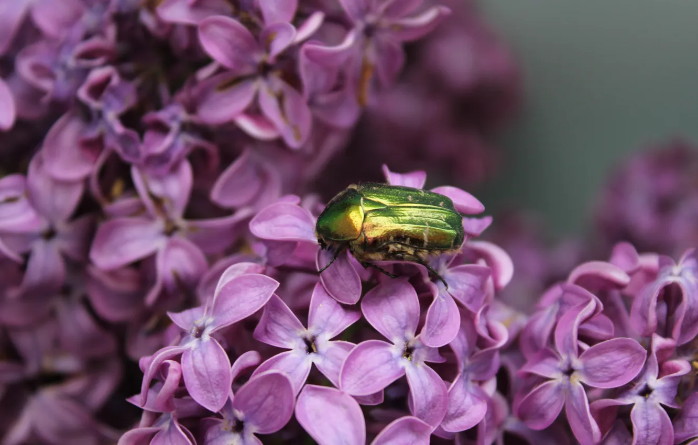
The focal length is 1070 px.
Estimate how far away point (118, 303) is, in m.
0.141
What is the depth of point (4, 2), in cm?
14.0
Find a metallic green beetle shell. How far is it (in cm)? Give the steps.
Pixel: (389, 223)
Endpoints: (318, 220), (462, 226)
Span in pixels = √((462 - 318)² + (226 - 220)²) = 144 px
Physical span ≈ 1.6 cm
Depth = focal length × physical span / span in pixels = 1070 × 1.6 / 144 = 11.9 cm
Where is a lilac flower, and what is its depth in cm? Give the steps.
Pixel: (163, 232)
Endpoints: (90, 254), (241, 213)
Span in pixels = √((241 - 90)² + (254 - 213)²) = 156 px
Physical span ≈ 2.0 cm
Depth = focal length × physical span / span in pixels = 1070 × 2.0 / 156 = 13.7 cm
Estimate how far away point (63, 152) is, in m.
0.136
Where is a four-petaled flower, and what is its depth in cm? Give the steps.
Pixel: (397, 354)
Endpoints: (375, 287), (428, 423)
Span in pixels = √((428 - 375)² + (423 - 287)²) = 146 px
Physical span ≈ 1.6 cm
Depth = focal length × physical span / span in pixels = 1070 × 1.6 / 146 = 11.7 cm
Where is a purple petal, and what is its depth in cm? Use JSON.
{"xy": [126, 241], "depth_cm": 13.4}
